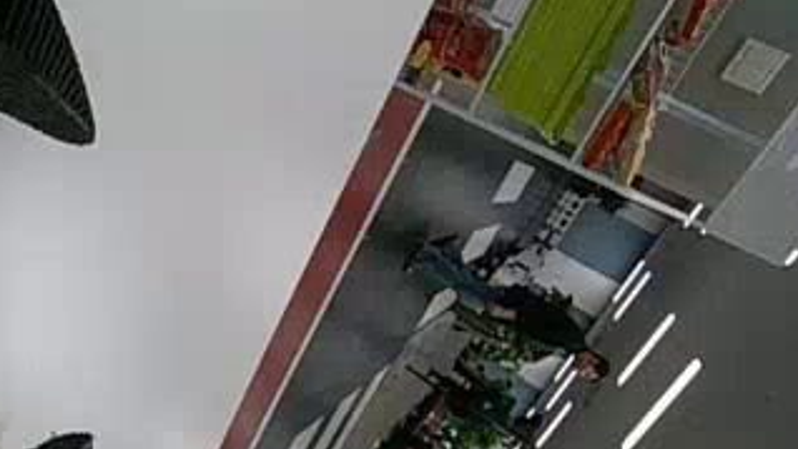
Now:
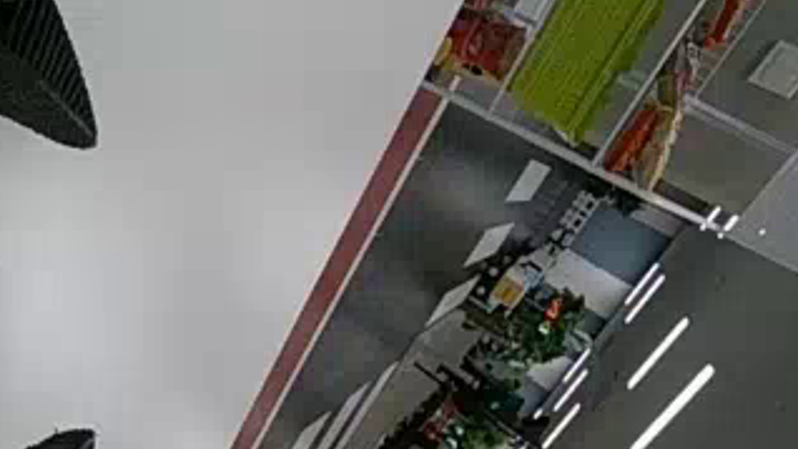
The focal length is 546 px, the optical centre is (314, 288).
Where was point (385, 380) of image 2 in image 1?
[377, 384]
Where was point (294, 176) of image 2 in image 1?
[272, 175]
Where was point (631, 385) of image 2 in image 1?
[620, 382]
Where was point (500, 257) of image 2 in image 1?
[488, 257]
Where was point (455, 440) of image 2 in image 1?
[449, 442]
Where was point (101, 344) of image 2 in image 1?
[85, 342]
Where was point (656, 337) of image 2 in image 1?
[644, 334]
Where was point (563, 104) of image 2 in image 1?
[541, 103]
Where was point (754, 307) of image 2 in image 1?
[738, 300]
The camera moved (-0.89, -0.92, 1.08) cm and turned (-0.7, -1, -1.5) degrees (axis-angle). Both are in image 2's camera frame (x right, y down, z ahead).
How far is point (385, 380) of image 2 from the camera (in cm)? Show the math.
Match in image 1: (377, 384)
Lens distortion: small
Without the rotation = (377, 384) rotated by (0.7, 1, 1.5) degrees = (384, 379)
Disparity in x = 384 - 385 = -1 px, too small to triangulate
Estimated depth ≈ 642.3 cm
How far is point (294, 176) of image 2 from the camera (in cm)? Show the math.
Match in image 1: (272, 175)
Lens distortion: small
Without the rotation = (272, 175) rotated by (0.7, 1, 1.5) degrees = (285, 167)
Disparity in x = 285 - 294 = -9 px, too small to triangulate
Estimated depth ≈ 43.3 cm
